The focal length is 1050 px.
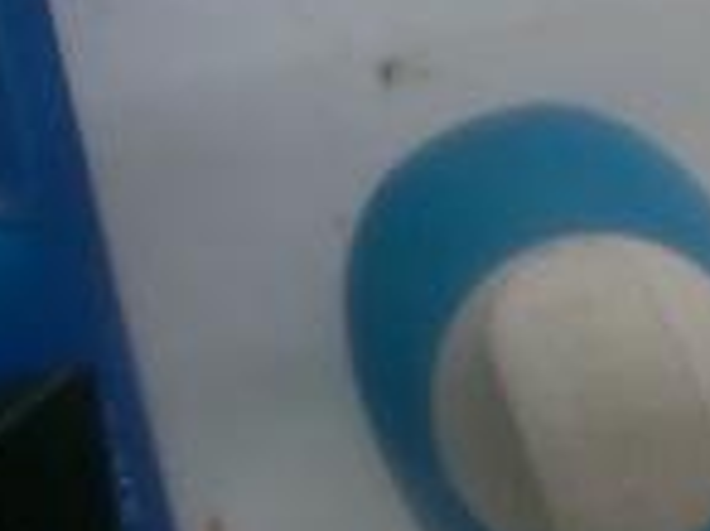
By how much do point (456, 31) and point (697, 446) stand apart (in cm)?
21.1

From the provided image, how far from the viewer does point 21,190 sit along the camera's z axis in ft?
0.831

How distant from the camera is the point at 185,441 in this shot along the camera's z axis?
0.297 meters

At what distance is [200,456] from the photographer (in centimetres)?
29.6

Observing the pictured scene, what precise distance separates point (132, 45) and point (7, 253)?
0.085 metres

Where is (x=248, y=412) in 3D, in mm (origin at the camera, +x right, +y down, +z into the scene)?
(-28, 41, 295)

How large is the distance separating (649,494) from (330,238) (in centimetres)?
20.3

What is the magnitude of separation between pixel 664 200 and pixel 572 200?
0.083ft

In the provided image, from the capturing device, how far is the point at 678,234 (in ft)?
0.918

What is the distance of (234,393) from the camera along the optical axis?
11.63 inches

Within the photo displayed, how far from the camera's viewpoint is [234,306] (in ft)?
0.971

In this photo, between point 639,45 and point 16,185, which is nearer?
point 16,185

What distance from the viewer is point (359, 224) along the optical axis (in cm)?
29.1

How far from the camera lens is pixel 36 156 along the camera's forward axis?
26.6 cm

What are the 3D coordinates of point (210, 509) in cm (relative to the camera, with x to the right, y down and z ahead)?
(-3.9, 6.8, 29.6)

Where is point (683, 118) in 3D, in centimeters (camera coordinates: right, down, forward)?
(9.0, -4.0, 28.1)

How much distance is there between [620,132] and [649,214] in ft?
0.078

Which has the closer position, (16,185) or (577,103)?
(16,185)

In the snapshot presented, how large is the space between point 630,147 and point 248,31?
10.7 cm

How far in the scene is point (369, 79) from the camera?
11.50 inches
